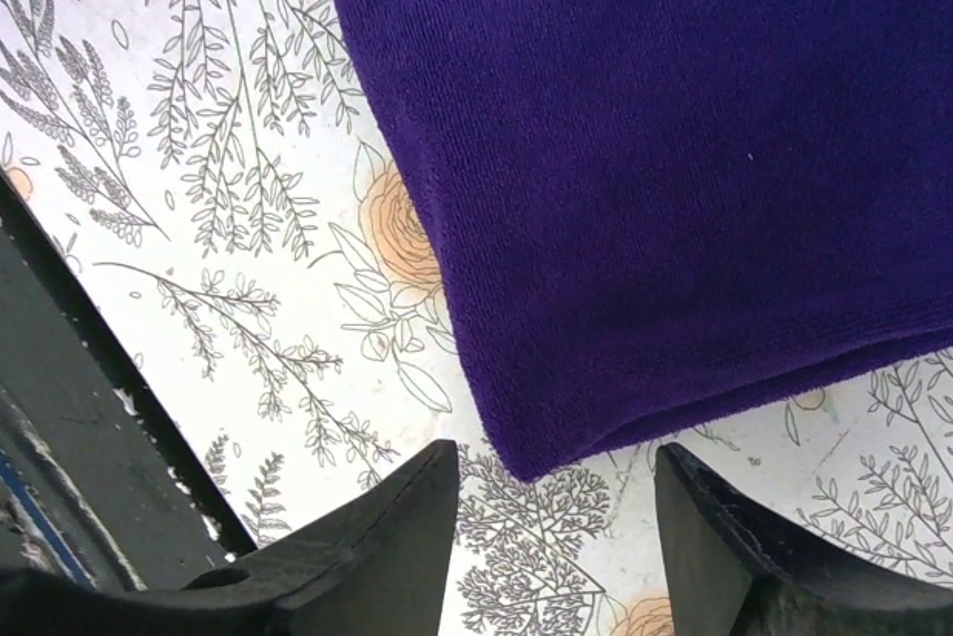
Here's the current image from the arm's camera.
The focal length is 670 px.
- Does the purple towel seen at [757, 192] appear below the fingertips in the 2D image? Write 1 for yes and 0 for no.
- 0
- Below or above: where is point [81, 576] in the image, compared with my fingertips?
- below
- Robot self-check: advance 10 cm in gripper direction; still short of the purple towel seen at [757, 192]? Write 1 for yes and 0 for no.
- 0
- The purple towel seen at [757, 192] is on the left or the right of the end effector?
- right
